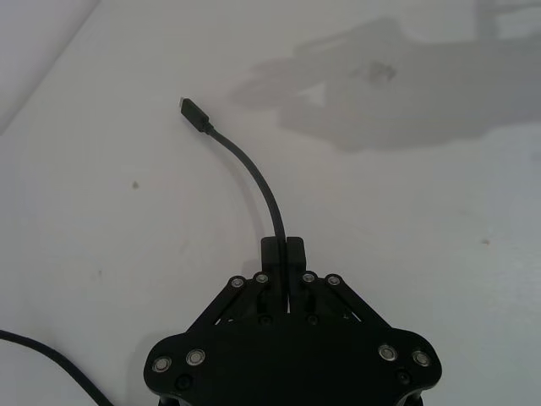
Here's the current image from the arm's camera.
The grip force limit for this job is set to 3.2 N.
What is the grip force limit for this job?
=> 3.2 N
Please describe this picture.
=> A black robot gripper holds a dark cable with a connector at its end above a pale surface, with a shadow at the upper right and another dark cable at the lower left.
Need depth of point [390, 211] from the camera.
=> 19.6 cm
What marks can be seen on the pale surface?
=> A few small dark specks and smudges
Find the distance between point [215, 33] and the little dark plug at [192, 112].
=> 10.5 cm
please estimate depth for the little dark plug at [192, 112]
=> 24.7 cm
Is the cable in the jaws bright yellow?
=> No, it's black or very dark.
